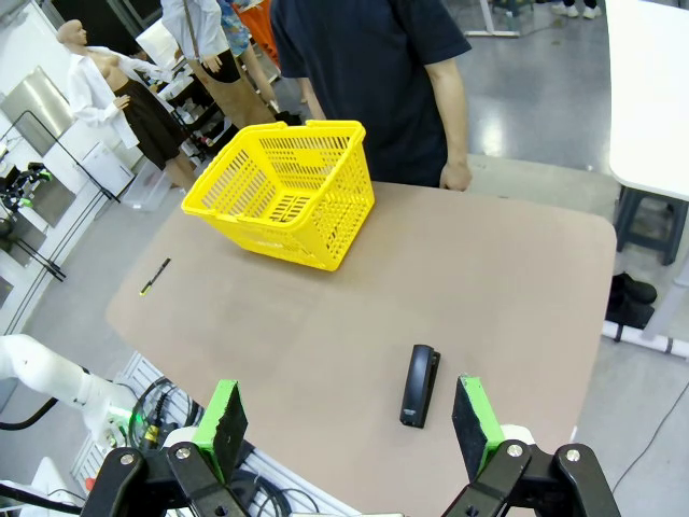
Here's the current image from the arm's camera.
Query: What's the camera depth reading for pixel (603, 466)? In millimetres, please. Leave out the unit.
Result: 999
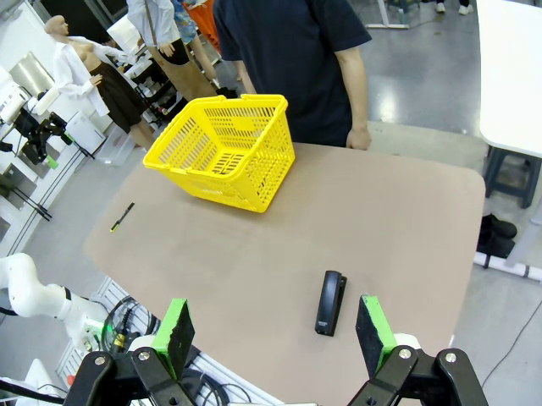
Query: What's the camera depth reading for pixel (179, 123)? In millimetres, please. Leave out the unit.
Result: 832
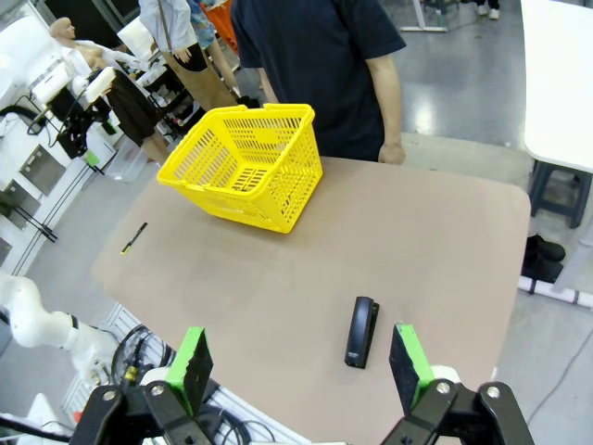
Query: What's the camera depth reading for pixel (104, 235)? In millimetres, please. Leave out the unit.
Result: 2860
